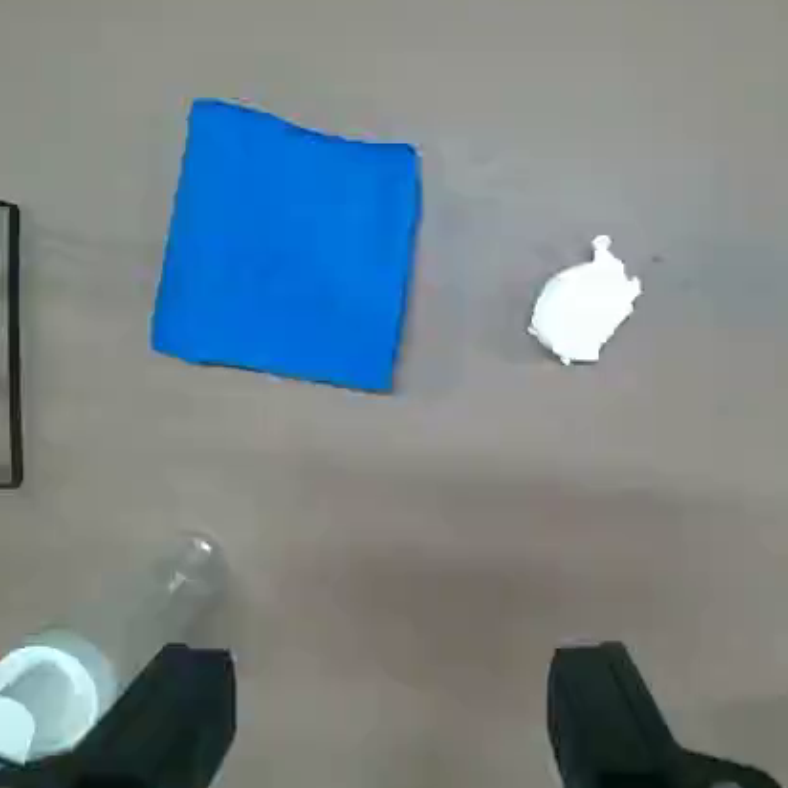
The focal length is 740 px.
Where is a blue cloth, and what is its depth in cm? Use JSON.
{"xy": [287, 266], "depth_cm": 54.4}
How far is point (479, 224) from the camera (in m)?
0.575
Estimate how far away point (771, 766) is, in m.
0.626
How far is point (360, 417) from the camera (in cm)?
59.5
